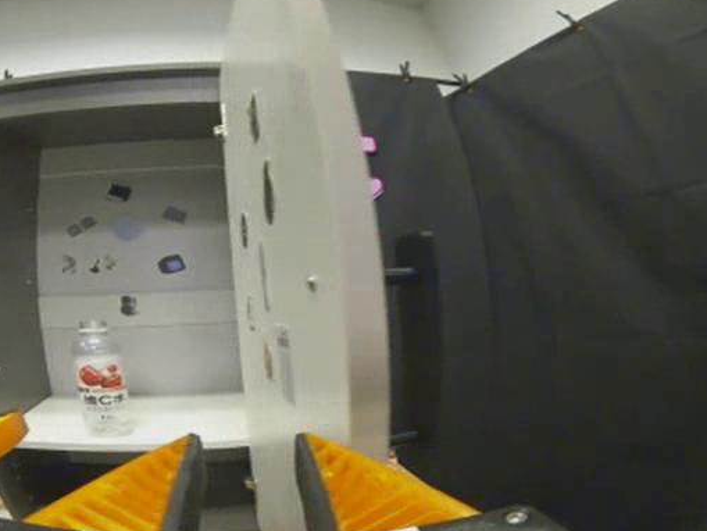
depth of the surface at <122, 319>
In cm, please.
71.6cm
Tell me the distance between the camera and the surface at <392, 513>. In cm, please.
8.7cm
Which of these is closer to the viewer: the surface at <47, 378> or the surface at <142, 181>?
the surface at <47, 378>
Estimate the distance from the camera to the surface at <43, 223>. In cm, please.
66.2cm
What's the camera's distance to the surface at <117, 317>, in cm?
71.1cm
